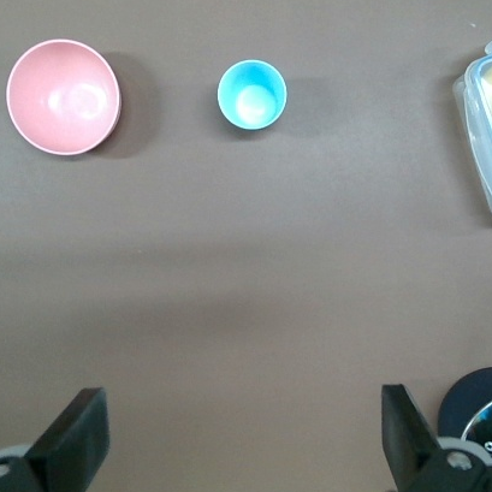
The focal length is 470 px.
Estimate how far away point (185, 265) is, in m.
0.617
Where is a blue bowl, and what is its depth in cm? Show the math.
Location: (252, 88)
Edges: (252, 59), (252, 129)
Apparent span = 129 - 59 = 70 px
Real span ≈ 8.4 cm
Depth = focal length * real span / apparent span = 470 * 8.4 / 70 = 56.4 cm
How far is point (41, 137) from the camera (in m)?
0.572
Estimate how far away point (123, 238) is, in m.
0.615
